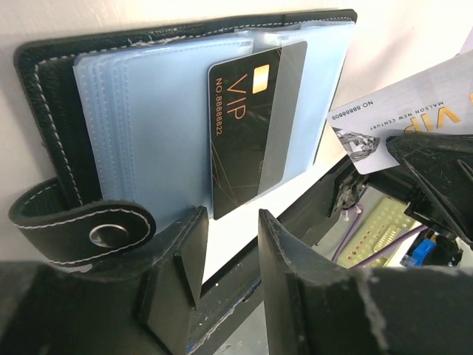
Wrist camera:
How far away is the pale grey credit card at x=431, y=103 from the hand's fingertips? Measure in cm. 12.2
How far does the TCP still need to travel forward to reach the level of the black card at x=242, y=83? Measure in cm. 2.2
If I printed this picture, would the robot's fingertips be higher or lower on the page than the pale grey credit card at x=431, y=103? lower
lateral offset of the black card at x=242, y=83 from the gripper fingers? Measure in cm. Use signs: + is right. 0.5
